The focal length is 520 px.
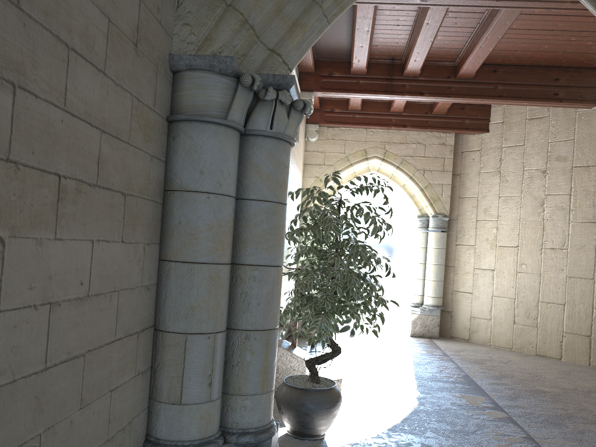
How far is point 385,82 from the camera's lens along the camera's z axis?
5.83m

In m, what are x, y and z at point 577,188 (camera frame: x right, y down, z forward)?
(3.39, -0.71, 6.26)

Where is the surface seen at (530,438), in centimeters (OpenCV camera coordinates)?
(152, 125, 336)

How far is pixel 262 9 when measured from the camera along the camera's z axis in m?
1.77

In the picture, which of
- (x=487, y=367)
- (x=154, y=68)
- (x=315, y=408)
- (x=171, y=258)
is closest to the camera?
(x=154, y=68)

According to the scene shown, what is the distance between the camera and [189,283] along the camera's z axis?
66.1 inches

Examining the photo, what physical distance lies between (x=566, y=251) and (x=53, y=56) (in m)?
6.50

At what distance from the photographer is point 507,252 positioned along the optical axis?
22.6ft

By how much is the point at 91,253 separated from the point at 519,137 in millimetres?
6726

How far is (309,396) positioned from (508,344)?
470 cm

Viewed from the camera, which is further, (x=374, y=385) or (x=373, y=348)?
(x=373, y=348)

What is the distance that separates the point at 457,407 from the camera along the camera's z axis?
3950mm

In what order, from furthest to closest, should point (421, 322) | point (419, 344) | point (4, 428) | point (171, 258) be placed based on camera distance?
1. point (421, 322)
2. point (419, 344)
3. point (171, 258)
4. point (4, 428)

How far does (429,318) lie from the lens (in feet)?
24.0

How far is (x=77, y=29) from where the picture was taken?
1.12 meters

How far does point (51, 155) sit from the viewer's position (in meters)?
1.06

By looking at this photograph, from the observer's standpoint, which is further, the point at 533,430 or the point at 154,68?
the point at 533,430

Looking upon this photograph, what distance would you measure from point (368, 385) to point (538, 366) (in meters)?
2.48

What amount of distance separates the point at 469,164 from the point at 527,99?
1.74 metres

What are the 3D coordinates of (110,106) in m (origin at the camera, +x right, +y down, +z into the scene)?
(-0.47, -0.36, 1.31)

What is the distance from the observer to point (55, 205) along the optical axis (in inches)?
42.6

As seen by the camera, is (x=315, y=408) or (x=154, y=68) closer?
(x=154, y=68)

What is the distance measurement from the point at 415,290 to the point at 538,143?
2562 millimetres
